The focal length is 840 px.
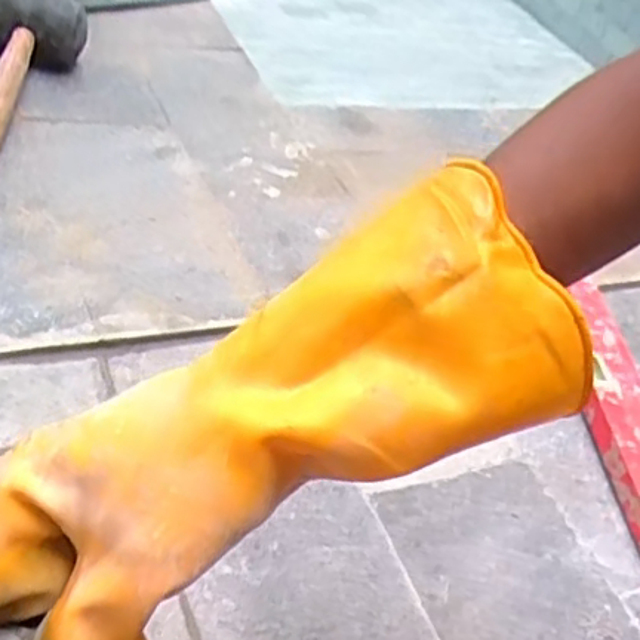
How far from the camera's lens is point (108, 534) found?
0.26 m

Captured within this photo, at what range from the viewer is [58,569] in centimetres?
26.5

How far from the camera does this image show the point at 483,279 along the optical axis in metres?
0.29

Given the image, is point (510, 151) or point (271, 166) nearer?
point (510, 151)

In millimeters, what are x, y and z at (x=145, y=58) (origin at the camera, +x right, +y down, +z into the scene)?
(-185, -279, 910)

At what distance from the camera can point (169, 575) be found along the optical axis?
0.26m

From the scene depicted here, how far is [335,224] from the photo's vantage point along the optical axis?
31.55 inches

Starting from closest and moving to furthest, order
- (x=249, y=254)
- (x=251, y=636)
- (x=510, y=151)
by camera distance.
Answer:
1. (x=510, y=151)
2. (x=251, y=636)
3. (x=249, y=254)

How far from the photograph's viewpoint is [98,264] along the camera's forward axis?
67.4 cm

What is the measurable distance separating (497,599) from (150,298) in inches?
13.49

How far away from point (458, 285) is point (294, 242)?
0.49 meters

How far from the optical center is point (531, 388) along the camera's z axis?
29.2 centimetres

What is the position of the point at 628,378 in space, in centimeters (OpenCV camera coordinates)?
(27.6, 5.2, 73.4)

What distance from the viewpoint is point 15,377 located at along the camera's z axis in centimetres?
58.4

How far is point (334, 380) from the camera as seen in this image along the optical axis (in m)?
0.28

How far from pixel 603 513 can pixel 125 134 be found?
55.7cm

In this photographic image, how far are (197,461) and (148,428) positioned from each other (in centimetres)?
1.9

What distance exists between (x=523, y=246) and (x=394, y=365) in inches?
2.69

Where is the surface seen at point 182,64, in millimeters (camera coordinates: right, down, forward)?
(-150, -280, 932)

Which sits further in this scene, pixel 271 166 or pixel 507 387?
pixel 271 166

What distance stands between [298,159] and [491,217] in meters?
0.59

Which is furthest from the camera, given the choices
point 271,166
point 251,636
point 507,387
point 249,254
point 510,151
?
point 271,166

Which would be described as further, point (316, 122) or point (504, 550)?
point (316, 122)
